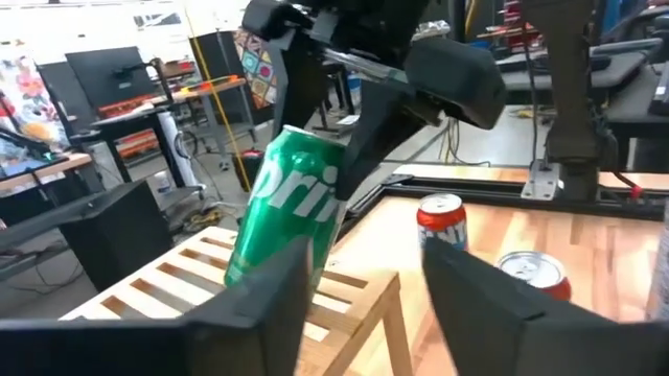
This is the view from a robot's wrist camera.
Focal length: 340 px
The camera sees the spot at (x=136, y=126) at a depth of 121 inches.
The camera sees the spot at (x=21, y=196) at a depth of 89 inches.
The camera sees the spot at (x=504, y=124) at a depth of 141 inches.
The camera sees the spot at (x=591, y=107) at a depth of 19 inches.
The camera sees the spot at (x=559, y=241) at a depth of 20 inches.
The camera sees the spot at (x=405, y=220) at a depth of 26 inches.
